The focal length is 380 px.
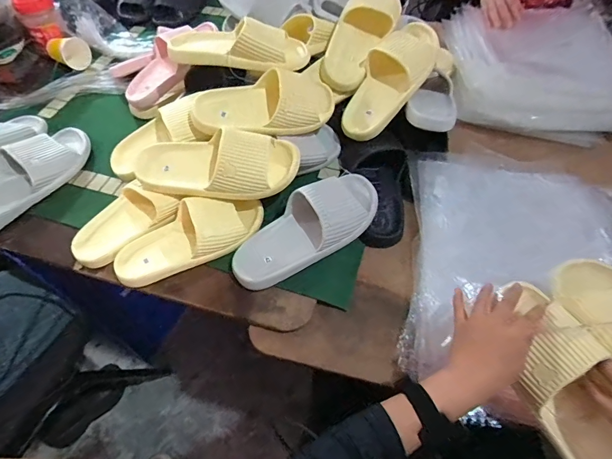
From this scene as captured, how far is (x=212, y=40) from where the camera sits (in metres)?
0.66

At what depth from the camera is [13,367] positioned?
70.3 cm

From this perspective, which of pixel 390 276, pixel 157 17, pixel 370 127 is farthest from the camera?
pixel 157 17

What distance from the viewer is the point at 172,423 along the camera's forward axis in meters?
1.05

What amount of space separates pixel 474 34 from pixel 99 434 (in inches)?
54.40

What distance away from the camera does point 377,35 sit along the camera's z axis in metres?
0.73

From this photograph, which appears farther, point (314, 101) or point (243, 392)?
point (243, 392)

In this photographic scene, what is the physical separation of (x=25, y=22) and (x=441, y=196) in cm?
100.0

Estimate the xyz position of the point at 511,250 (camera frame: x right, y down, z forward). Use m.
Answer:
(0.332, 0.034, 0.618)

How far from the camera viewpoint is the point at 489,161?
70.7cm

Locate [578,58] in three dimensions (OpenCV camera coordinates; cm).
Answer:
(61.4, -38.4, 86.1)

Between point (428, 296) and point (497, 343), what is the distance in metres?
0.15

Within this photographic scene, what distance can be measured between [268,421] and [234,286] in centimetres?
64.0

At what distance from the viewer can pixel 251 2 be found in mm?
836

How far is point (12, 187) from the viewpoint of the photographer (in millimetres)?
682

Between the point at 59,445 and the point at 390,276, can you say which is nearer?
the point at 390,276

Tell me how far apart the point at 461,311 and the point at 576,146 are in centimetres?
45.7

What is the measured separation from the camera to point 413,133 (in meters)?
0.68

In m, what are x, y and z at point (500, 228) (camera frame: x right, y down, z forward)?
(0.323, -0.001, 0.634)

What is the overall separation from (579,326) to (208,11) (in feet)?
3.59

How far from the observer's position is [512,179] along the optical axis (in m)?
0.67

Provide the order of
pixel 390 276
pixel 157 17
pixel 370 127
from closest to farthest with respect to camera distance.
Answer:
pixel 390 276 → pixel 370 127 → pixel 157 17
